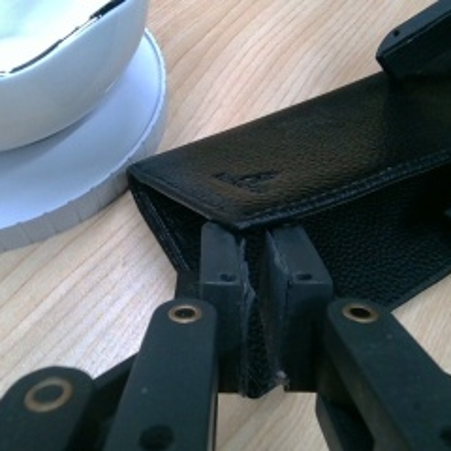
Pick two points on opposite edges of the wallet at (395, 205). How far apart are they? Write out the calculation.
Actual span: about 9.2 cm
Opposite edges: (351, 85), (425, 286)
Span in the image = sqrt((425 - 351)^2 + (286 - 85)^2) = 214 px
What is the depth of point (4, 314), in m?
0.146
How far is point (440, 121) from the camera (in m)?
0.135
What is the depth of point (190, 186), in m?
0.123
